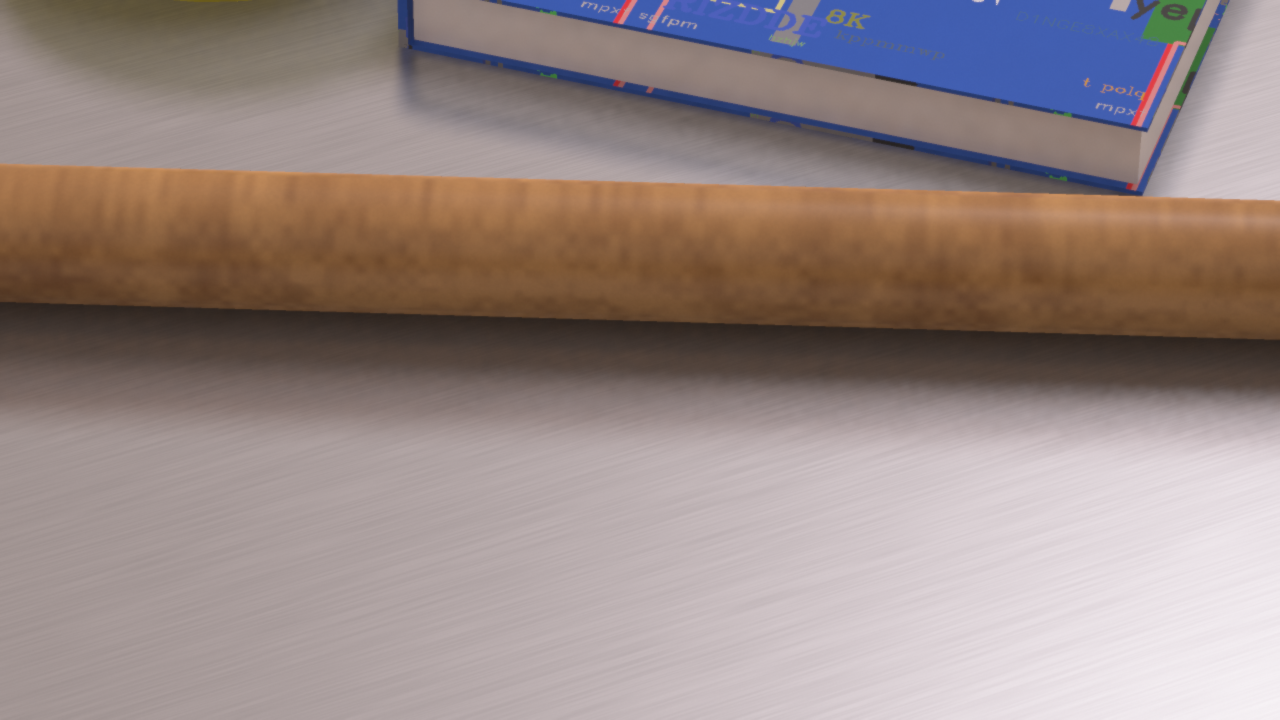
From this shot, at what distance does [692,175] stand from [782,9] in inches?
1.57

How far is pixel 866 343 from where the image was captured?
920mm

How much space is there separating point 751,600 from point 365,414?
3.30 inches

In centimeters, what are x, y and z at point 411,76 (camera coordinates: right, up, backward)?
(-4.4, 5.5, -98.5)

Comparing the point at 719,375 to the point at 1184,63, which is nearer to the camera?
the point at 719,375

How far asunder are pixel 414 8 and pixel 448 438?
12.3 cm

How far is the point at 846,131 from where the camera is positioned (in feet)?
3.18

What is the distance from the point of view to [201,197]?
2.990 feet

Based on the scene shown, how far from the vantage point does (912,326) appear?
91.5 cm

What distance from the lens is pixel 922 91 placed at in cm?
96.0

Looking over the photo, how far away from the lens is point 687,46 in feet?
3.19

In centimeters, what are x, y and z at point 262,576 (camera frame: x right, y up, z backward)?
(-6.4, -3.7, -86.8)

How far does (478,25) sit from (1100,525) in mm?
179

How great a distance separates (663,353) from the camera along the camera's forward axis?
917 mm

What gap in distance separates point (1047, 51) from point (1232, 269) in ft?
0.26

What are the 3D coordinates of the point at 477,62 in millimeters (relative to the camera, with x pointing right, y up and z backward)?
(-31, 58, -988)

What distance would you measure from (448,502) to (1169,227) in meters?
0.14

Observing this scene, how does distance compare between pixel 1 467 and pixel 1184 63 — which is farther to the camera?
pixel 1184 63

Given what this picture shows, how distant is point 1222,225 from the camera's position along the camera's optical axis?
906mm

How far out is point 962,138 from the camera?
3.161 ft

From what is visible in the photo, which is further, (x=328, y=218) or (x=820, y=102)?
(x=820, y=102)
